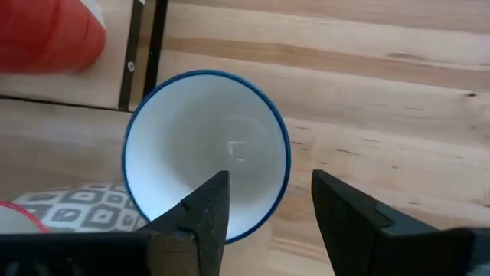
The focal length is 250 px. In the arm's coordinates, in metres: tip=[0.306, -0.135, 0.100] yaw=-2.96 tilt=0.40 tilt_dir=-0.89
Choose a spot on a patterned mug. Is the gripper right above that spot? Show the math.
Patterned mug: pixel (76, 208)
Going straight down, the gripper lands at: (286, 159)
Offset right in the image ≈ -0.128 m
Offset up in the image ≈ -0.028 m
Image right, in the arm's axes = (cos(yaw), sin(yaw)) = (cos(-2.96), sin(-2.96)) = (-0.984, -0.181)
Image up, in the arm's axes = (-sin(yaw), cos(yaw)) = (0.181, -0.984)
Move = offset right * image right + offset up * image up = -0.128 * (-0.984, -0.181) + (-0.028) * (0.181, -0.984) = (0.121, 0.051) m
New position = tip + move = (0.306, -0.135) + (0.121, 0.051) = (0.427, -0.084) m
Distance to move = sqrt(0.121^2 + 0.051^2) = 0.131 m
Lined up (within 0.02 m)? 0.131 >= 0.02, so no
